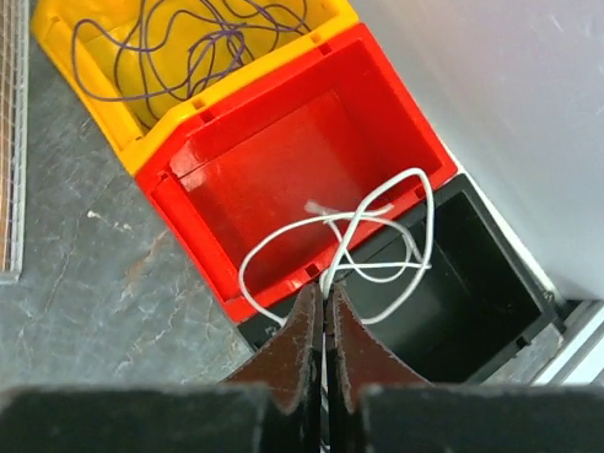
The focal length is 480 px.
Can you tell how far the spot at (429, 300) is from the camera? In inches, please. 15.0
Can you tell how far the spot at (69, 154) is from the camera? In inches, please. 13.8
Can you tell how far the spot at (443, 371) is from the camera? In inches, please. 13.0
Can you tell how far the spot at (328, 58) is from the camera? In inches, please. 12.4
Can you tell how far the spot at (192, 278) is from the camera? In inches, please. 13.9
Can you tell how far the spot at (372, 119) is from the camera? In inches, please. 14.3
need distance the spot at (372, 119) to the spot at (69, 154)
In inches, please. 8.7
Could you estimate how far the spot at (321, 333) is from the camera? In inches, please. 4.1
